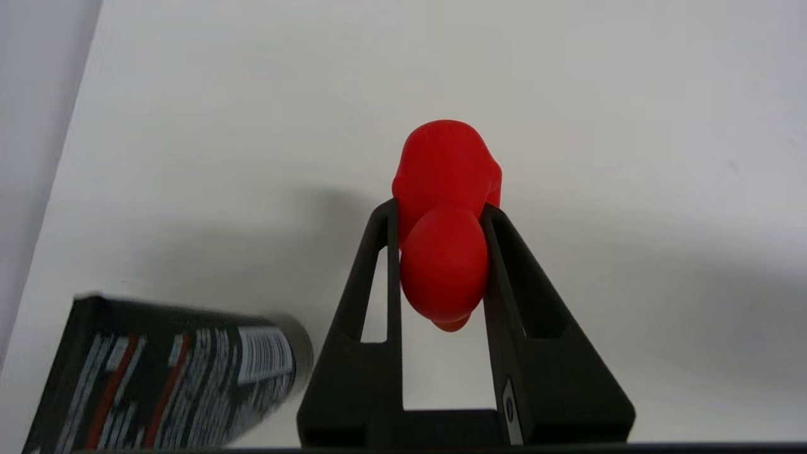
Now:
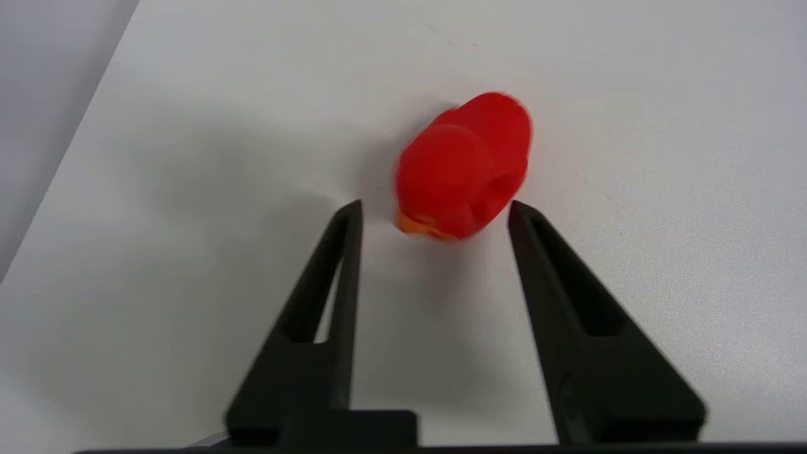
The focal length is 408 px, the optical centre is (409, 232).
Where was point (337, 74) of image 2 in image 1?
[236, 83]
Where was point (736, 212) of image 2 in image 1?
[502, 104]
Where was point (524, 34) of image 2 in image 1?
[352, 28]
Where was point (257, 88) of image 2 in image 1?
[183, 106]
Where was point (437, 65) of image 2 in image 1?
[301, 61]
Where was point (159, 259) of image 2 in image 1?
[139, 241]
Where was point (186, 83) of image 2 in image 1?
[131, 116]
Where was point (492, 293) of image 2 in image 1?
[368, 196]
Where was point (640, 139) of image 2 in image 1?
[436, 75]
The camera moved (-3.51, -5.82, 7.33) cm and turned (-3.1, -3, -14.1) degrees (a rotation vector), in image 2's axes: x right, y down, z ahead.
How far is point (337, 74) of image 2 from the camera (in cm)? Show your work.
In image 1: (236, 83)
Lens distortion: small
Without the rotation = (236, 83) rotated by (3.1, 3, 14.1) degrees = (301, 25)
Disparity in y = 25 - 74 = -49 px
Pixels from centre = 25 - 232 = -207 px
Depth = (focal length * move down - pixels from centre * move ahead) / disparity = (408 * (-5.82) - (-207) * 7.33) / (-49) = (-2374.56 - (-1517.31)) / (-49) = -857.25 / (-49) = 17.5 cm
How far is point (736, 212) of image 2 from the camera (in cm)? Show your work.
In image 1: (502, 104)
Lens distortion: small
Without the rotation = (502, 104) rotated by (3.1, 3, 14.1) degrees = (559, 108)
Disparity in x = 559 - 736 = -177 px
Pixels from centre = 559 - 409 = 150 px
Depth = (focal length * move right - pixels from centre * move ahead) / disparity = (408 * (-3.51) - 150 * 7.33) / (-177) = (-1432.08 - 1099.5) / (-177) = -2531.58 / (-177) = 14.3 cm
